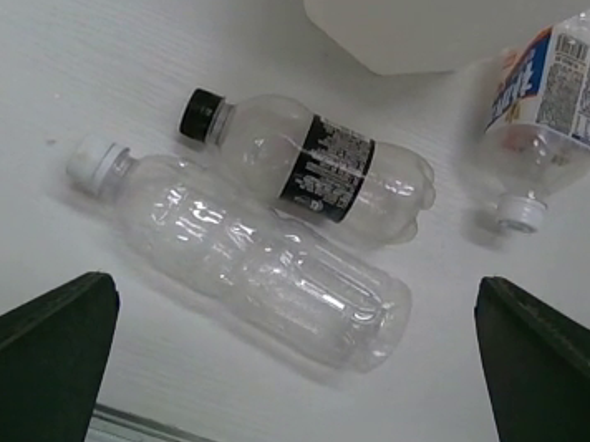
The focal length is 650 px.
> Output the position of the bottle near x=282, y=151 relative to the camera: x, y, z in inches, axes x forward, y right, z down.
14.8, -0.8, -1.5
